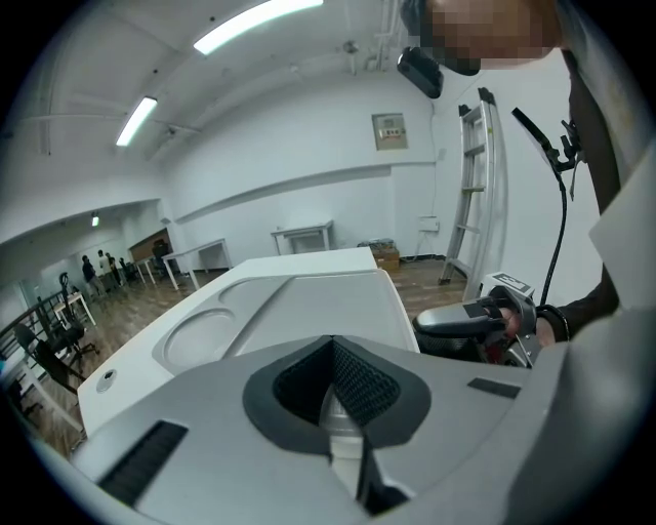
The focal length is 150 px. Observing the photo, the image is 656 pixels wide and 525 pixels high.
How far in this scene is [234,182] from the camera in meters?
2.265

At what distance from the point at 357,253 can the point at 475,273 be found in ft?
4.094

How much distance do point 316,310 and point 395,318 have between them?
0.079 metres

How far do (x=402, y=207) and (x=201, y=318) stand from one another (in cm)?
243.6

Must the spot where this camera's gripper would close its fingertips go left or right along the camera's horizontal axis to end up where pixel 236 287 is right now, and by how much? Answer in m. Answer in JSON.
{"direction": "left", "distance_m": 0.161}

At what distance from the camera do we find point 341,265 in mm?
497

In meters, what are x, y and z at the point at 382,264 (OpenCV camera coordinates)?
(0.752, 0.060, 2.164)

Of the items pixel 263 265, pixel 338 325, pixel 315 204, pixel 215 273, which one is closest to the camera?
pixel 338 325

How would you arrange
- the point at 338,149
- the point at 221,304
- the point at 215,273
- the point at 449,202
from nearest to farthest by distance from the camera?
the point at 221,304 → the point at 449,202 → the point at 338,149 → the point at 215,273

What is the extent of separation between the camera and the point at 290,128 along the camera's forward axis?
185.9cm

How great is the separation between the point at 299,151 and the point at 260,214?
122.3cm

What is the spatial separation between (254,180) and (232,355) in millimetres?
2773

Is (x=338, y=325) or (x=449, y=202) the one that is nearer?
(x=338, y=325)

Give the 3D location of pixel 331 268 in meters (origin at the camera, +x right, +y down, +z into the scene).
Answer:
(0.004, 0.026, 0.485)

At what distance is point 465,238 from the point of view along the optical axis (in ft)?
4.284

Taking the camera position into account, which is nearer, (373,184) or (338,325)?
(338,325)

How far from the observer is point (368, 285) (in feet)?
0.629

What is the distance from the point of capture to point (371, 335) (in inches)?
4.65

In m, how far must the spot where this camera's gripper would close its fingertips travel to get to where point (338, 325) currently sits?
0.025

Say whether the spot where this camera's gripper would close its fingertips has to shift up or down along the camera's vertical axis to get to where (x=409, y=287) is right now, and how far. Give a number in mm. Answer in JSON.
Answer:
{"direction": "down", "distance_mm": 273}

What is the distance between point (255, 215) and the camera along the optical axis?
2515 millimetres

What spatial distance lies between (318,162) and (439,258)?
7.709 feet

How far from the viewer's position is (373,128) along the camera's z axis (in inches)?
67.87

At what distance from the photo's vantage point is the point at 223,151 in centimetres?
206.7

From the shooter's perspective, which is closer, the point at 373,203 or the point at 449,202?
the point at 449,202

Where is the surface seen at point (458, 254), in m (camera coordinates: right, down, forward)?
(1.389, -0.055, 1.403)

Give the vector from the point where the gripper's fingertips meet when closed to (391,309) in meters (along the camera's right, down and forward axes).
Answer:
(0.051, -0.005, 0.033)
